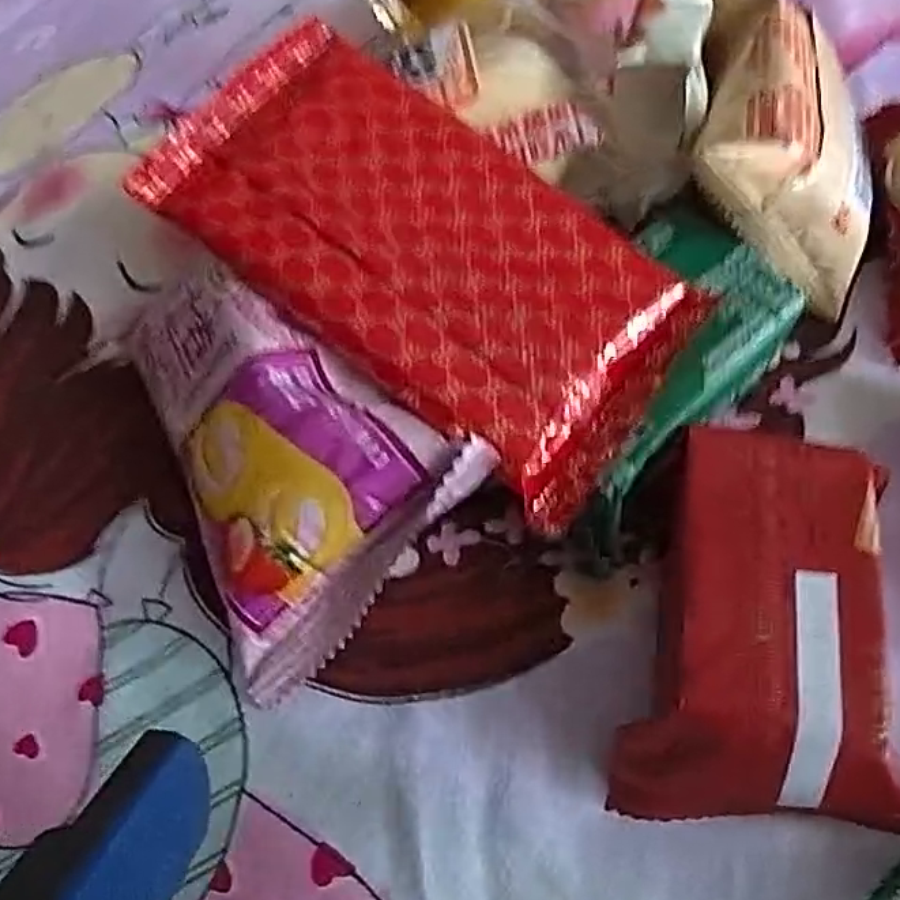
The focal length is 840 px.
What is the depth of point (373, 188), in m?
0.189
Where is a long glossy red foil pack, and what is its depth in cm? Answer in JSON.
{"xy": [409, 248], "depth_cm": 18.7}
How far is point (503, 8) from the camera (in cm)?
22.0
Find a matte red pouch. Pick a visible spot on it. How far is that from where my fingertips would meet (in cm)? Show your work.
Where the fingertips would meet: pixel (551, 721), depth ≈ 13.1 cm
Matte red pouch: pixel (763, 629), depth ≈ 17.2 cm
Forward = object depth - fingertip depth = 17.2 - 13.1 = 4.1 cm
Right of the fingertips ≈ 4.5 cm
Down from the fingertips ≈ -0.8 cm
Distance = √(forward² + right² + down²) = √(4.1² + 4.5² + (-0.8)²) = 6.1 cm
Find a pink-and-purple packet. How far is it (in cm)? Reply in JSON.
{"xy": [300, 493], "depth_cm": 17.3}
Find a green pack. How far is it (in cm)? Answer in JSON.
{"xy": [708, 357], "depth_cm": 19.9}
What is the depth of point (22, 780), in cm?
17.5
